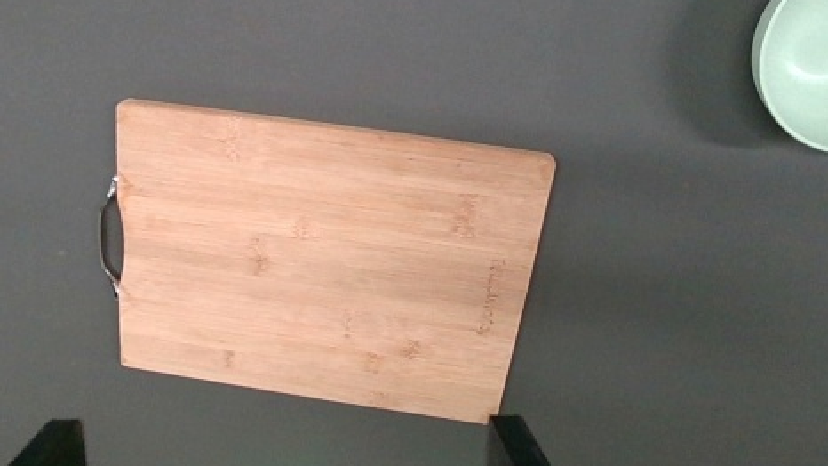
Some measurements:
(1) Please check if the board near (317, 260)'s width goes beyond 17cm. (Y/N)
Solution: Y.
